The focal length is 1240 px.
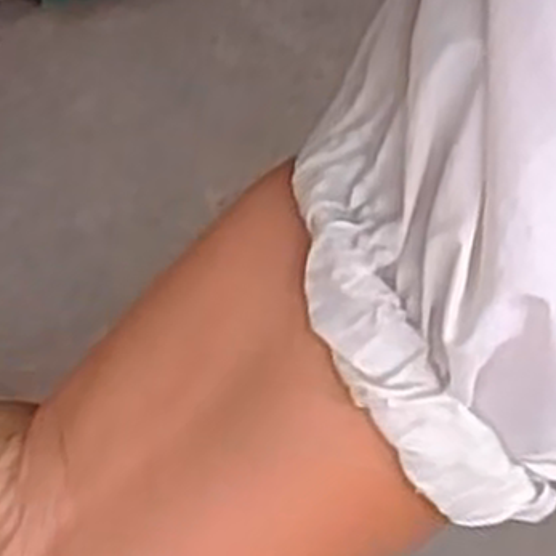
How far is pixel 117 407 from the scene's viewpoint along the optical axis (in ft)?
0.75

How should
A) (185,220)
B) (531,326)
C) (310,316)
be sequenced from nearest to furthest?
1. (531,326)
2. (310,316)
3. (185,220)

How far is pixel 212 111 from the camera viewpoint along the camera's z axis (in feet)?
1.70

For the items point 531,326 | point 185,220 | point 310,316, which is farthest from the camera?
point 185,220

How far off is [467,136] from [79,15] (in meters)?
0.36

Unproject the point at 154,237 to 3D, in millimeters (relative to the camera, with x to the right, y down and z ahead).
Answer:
(-51, -16, 507)

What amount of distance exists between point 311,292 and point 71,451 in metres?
0.06

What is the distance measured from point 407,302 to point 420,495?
0.03 metres

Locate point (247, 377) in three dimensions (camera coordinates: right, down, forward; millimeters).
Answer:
(-5, 17, 218)

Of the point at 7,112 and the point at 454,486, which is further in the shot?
the point at 7,112

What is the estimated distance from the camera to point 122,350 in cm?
23.5

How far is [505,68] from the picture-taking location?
0.644 feet

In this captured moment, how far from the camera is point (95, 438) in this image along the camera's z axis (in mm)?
228

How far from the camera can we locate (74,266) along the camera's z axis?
50.4cm

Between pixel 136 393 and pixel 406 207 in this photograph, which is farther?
pixel 136 393

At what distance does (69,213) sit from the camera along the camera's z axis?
0.51 meters

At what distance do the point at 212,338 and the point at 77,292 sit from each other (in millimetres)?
286

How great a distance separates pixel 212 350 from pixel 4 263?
300 millimetres

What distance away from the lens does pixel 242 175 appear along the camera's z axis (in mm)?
512

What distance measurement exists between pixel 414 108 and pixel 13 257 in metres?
0.33

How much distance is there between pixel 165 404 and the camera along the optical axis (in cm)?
22.4

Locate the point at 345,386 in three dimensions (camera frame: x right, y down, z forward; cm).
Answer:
(1.1, 1.8, 21.0)

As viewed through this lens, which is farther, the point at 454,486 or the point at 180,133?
the point at 180,133
